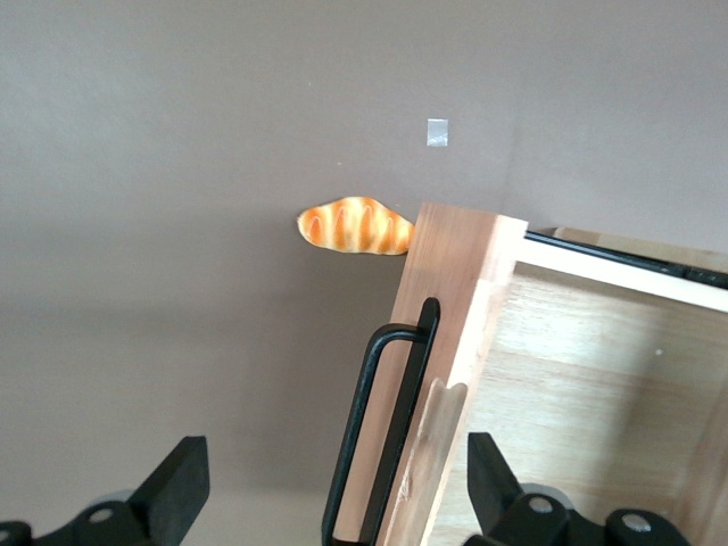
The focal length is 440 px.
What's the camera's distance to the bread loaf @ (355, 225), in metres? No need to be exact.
~0.48 m

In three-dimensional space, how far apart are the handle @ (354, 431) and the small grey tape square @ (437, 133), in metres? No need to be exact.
~0.37 m

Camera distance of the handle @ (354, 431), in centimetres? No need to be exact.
~27 cm

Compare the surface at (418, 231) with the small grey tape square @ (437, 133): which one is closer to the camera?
the surface at (418, 231)

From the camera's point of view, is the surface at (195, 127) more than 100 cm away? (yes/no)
no

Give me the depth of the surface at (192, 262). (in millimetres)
~498 mm

